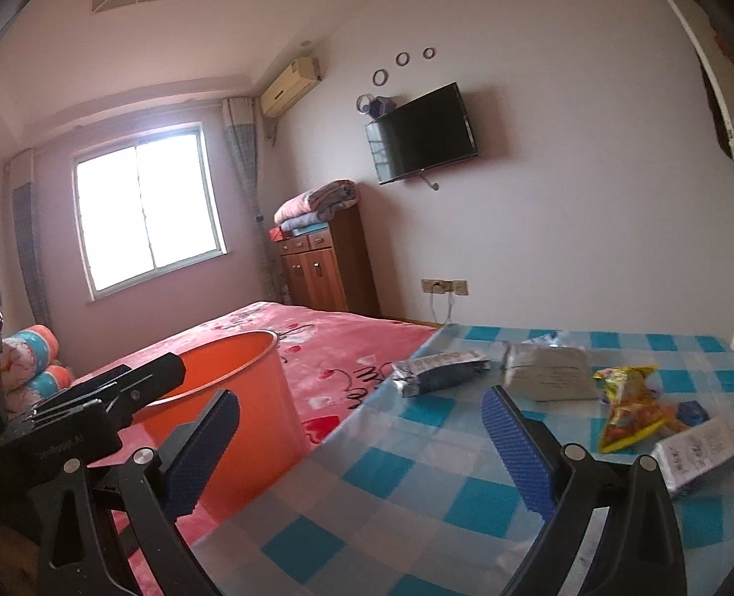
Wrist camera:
What depth does the camera see the point at column 180, row 153 at? Give it in m. -> Approximately 2.3 meters.
How far is the point at column 394, row 427 from me, looking through this camera? Give it in m. -> Approximately 0.3 meters.
which of the point at column 602, row 255 and the point at column 299, row 248 does the camera see from farther away -> The point at column 299, row 248.
Depth of the point at column 475, row 154 from the viewer? Give it in m. -> Approximately 1.3 meters.
Quick one: depth of the point at column 408, row 275? Give it in m. -> Approximately 2.0 meters.
How far does the camera sit from the point at column 334, row 254? Give it in m. -> Approximately 2.1 meters.
